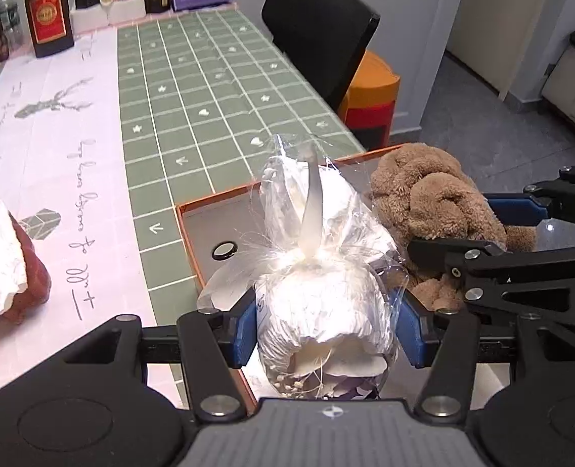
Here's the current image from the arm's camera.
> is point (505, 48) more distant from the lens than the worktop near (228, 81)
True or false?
true
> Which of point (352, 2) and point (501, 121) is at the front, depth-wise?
point (352, 2)
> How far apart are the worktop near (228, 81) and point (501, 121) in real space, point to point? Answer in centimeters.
approximately 195.8 centimetres
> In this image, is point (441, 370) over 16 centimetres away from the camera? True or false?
false
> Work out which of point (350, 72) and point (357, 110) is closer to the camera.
point (350, 72)
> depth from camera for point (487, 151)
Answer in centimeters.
approximately 171.3 centimetres
